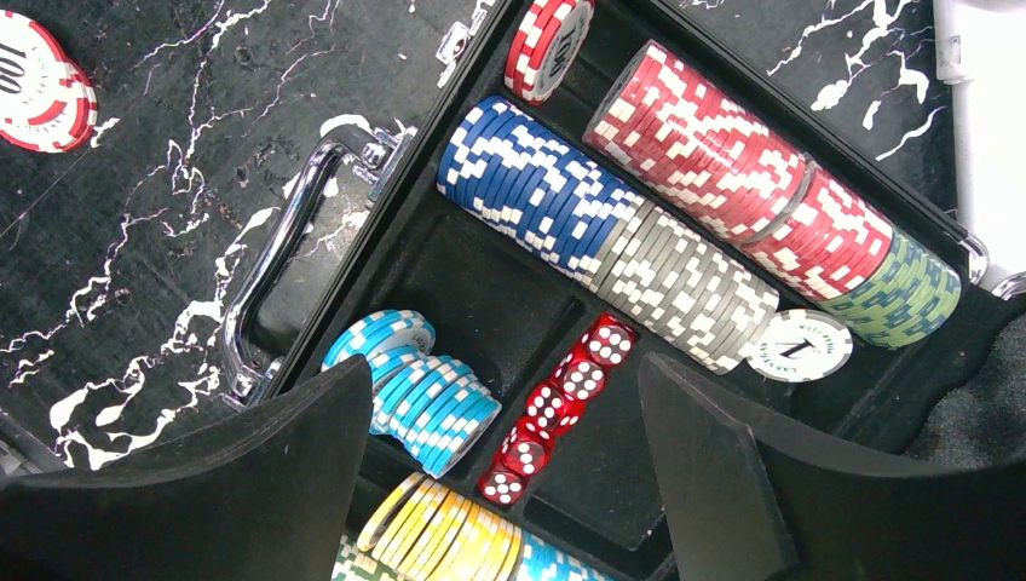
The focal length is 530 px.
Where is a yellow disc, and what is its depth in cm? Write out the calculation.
Position in the image: (382, 515)
Opposite edges: (360, 548), (414, 473)
Apparent span = √((414 - 360)² + (548 - 473)²) = 92 px
Actual span ≈ 3.6 cm
Depth = focal length × actual span / apparent span = 530 × 3.6 / 92 = 20.7 cm
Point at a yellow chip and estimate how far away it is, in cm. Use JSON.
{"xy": [418, 502], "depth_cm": 21.3}
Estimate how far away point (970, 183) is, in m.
0.206
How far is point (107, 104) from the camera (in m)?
0.207
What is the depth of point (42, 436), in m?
0.242
